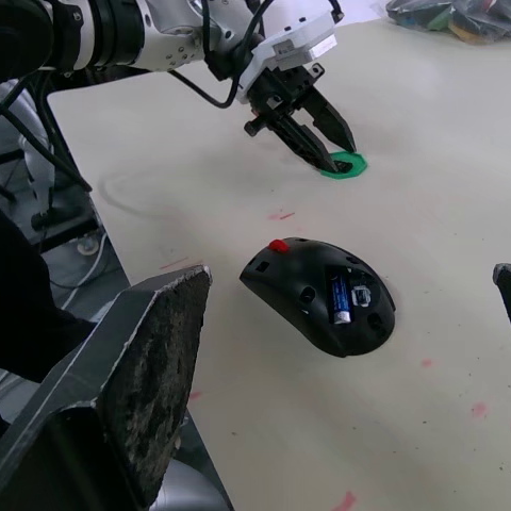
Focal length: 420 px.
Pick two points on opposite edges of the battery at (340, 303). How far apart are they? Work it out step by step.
Real span ≈ 3.1 cm
Edges: (339, 273), (341, 322)
Span in the image = √((341 - 339)² + (322 - 273)²) = 49 px
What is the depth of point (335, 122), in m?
0.403
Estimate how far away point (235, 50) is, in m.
0.351
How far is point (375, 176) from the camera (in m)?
0.389
